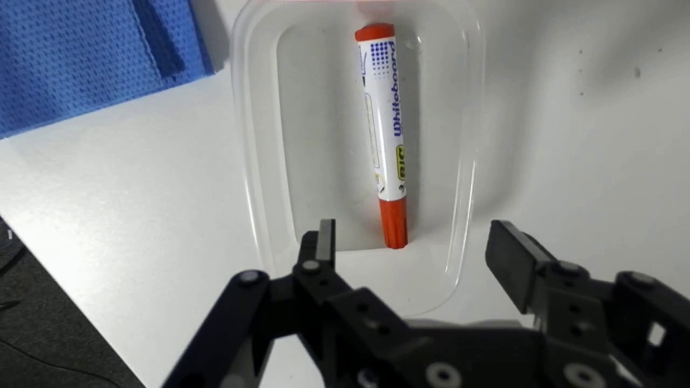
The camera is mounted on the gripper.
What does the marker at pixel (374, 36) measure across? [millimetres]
~19 millimetres
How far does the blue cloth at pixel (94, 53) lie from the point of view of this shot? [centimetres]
~20.6 centimetres
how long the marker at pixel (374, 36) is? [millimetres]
~135 millimetres
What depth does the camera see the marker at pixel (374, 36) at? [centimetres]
~20.9 centimetres
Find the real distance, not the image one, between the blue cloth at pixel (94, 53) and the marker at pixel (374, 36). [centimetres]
~14.7 centimetres
